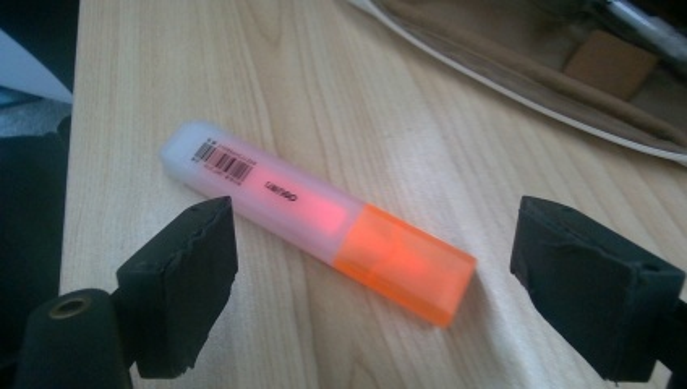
how far away is the highlighter seen at (324,219) from point (665,98)
No need to be exact. Reply in plain English. As the crow flies, point (665,98) to the highlighter seen at (324,219) is 14 centimeters.
Quick one: depth of the highlighter seen at (324,219)? No need to be exact. Reply in plain English. Looking through the camera, the highlighter seen at (324,219) is about 12 centimeters away.
How do point (78,151) and point (80,17) compare, which is closer to the camera? Reply in plain English. Of point (78,151) and point (80,17), the camera is closer to point (78,151).
how far between point (80,17) and point (78,151)
No need to be exact. Reply in plain English. The direct distance between point (80,17) and point (78,151) works out to 9 centimeters.
